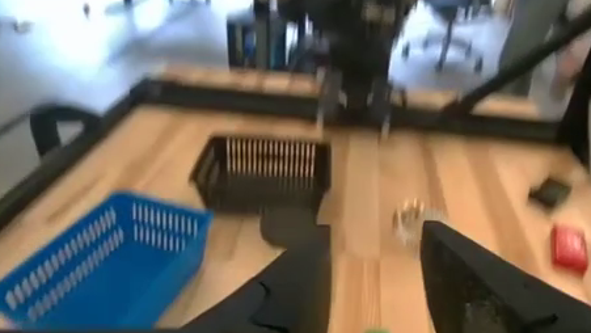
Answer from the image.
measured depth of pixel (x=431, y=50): 332 centimetres
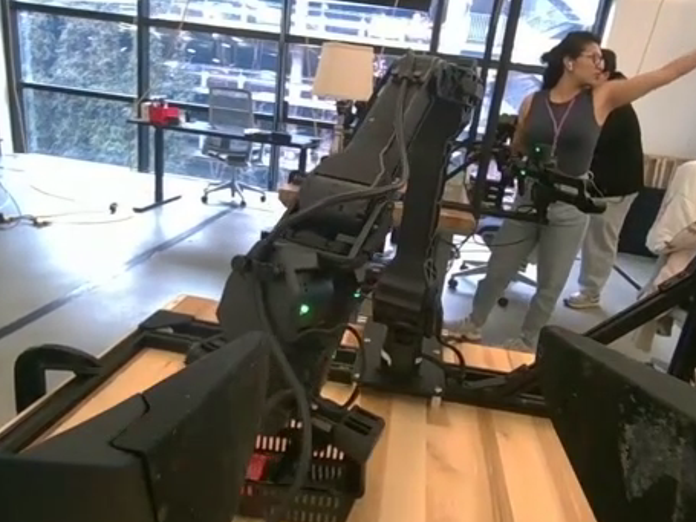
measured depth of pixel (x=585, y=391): 9 centimetres
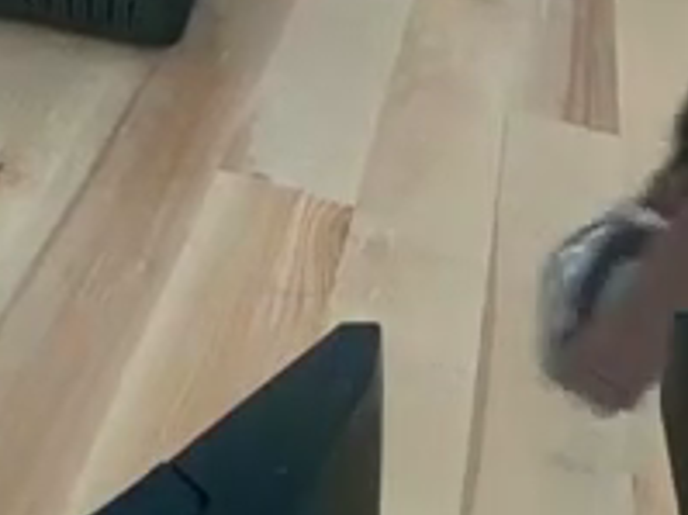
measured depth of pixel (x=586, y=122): 41 centimetres
